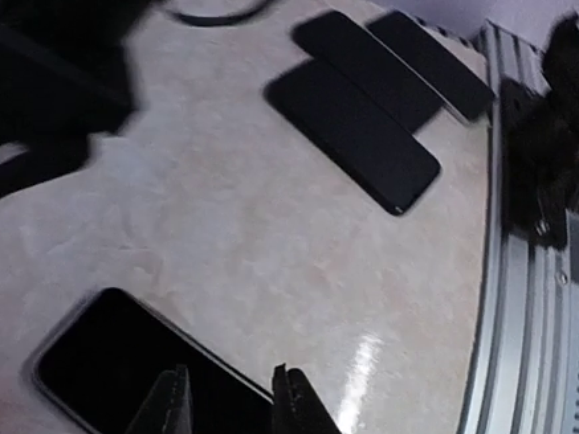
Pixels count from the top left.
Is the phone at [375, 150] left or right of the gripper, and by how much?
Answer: Right 11.6 centimetres
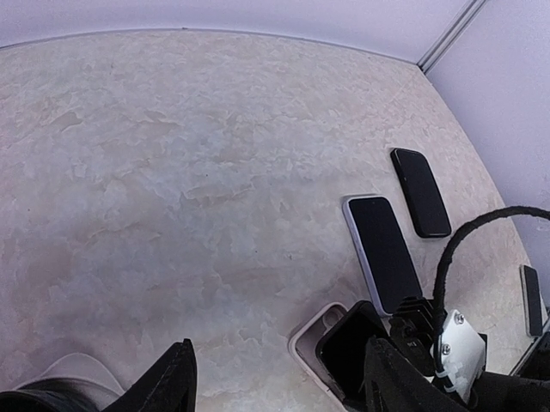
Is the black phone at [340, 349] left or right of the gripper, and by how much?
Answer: Right 5.2 centimetres
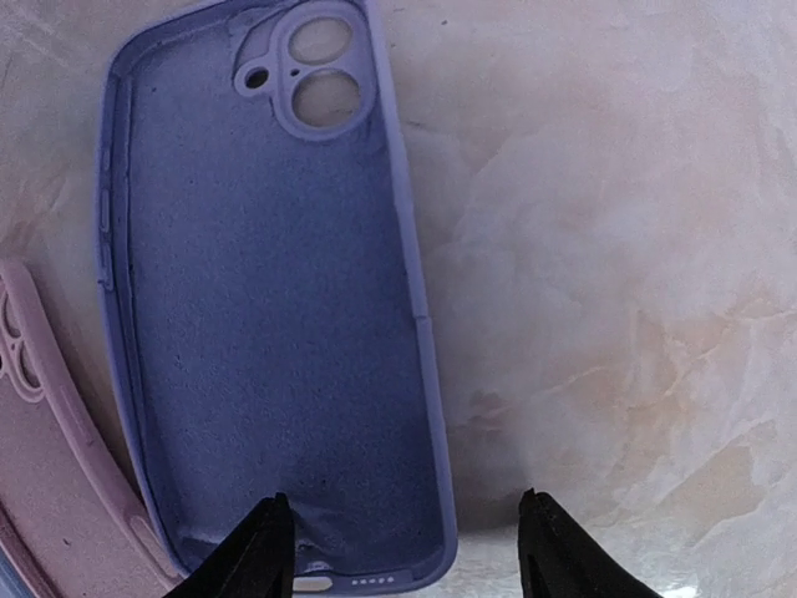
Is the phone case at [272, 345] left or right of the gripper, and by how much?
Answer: Left 3.0 centimetres
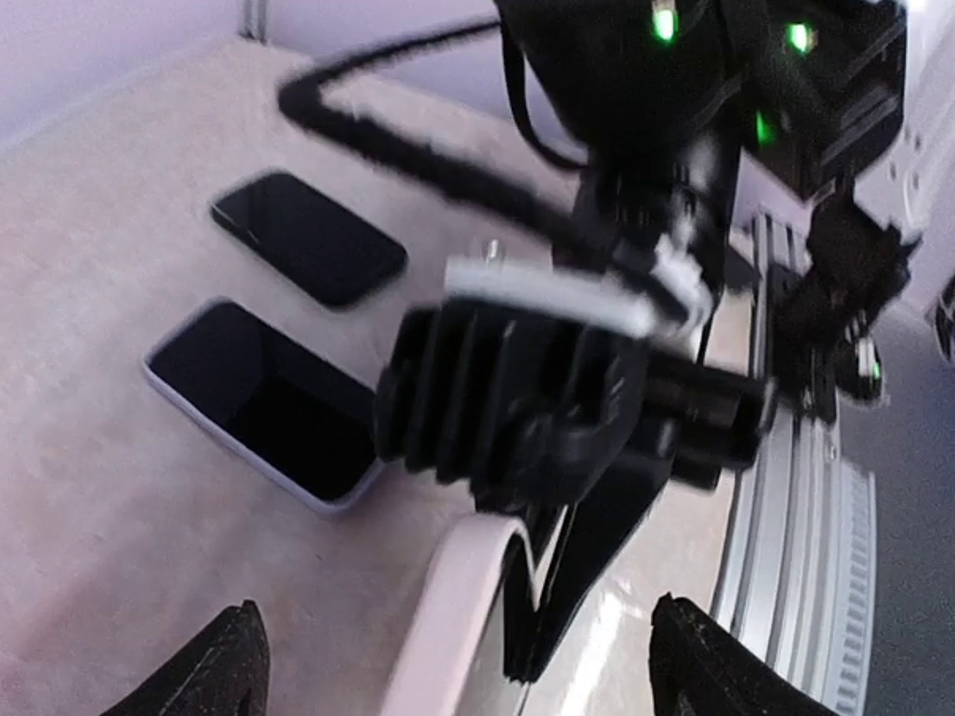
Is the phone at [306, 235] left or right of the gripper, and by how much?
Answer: Left 10.2 centimetres
